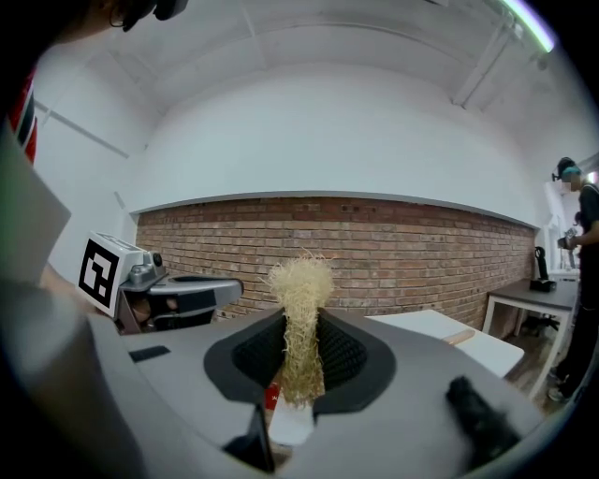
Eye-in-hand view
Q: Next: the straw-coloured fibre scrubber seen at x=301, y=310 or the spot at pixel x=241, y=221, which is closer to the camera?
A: It looks like the straw-coloured fibre scrubber seen at x=301, y=310 is nearer.
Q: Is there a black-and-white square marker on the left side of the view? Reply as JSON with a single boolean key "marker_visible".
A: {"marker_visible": true}
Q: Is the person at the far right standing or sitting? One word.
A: Standing
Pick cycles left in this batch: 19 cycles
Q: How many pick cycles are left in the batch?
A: There are 19 cycles left in this batch.
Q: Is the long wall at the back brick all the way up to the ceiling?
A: No, the upper part is white.
